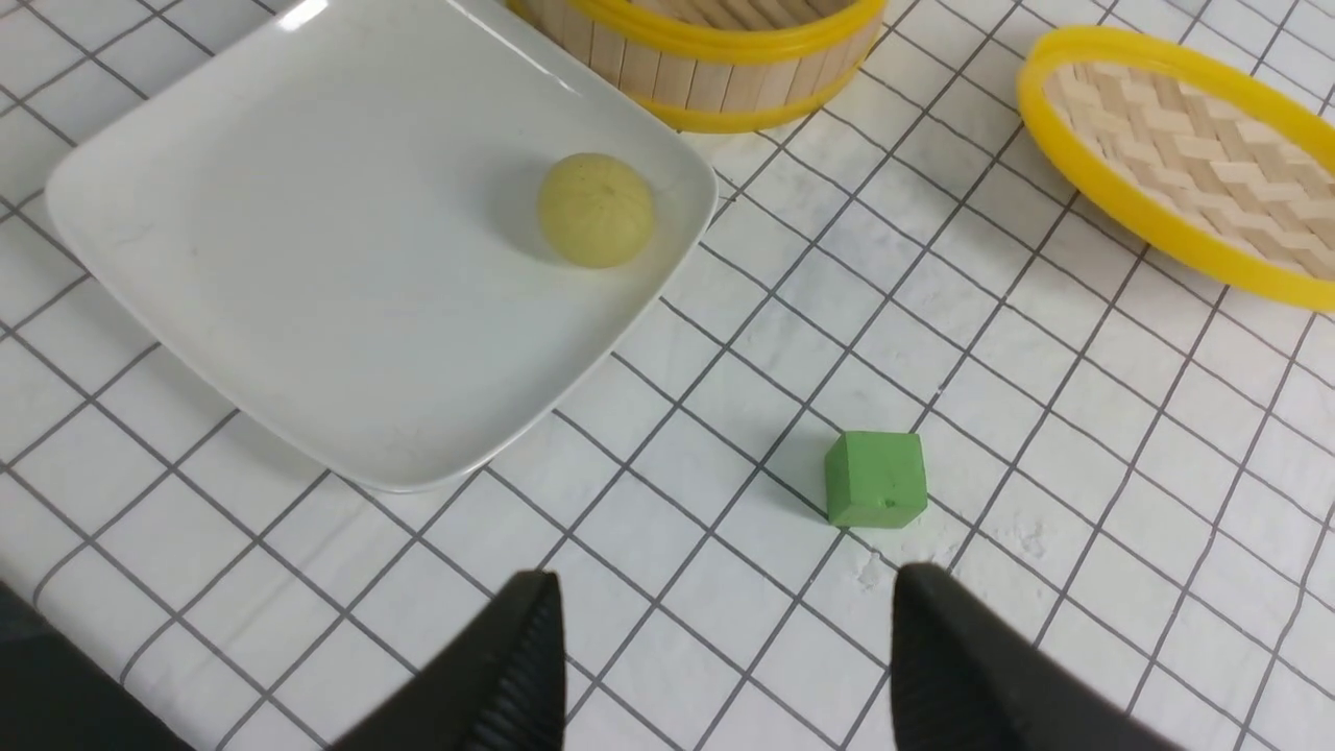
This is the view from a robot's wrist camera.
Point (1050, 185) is 0.0 in above the tabletop.
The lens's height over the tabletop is 15.6 in.
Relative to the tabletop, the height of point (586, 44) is 1.3 in.
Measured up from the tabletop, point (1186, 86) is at 1.2 in.
